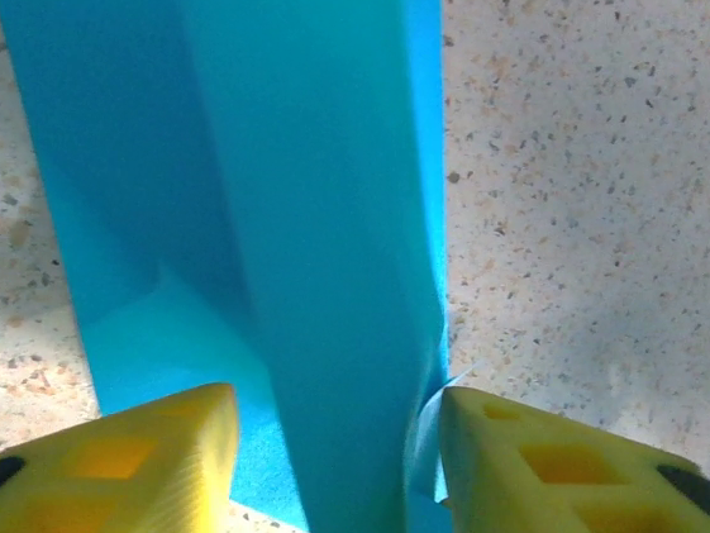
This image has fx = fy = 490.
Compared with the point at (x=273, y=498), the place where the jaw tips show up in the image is higher.
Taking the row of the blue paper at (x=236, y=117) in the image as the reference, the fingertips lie below it.
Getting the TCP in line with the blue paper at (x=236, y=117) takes 24 millimeters left and 44 millimeters up.
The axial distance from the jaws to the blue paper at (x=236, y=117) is 46 millimeters.
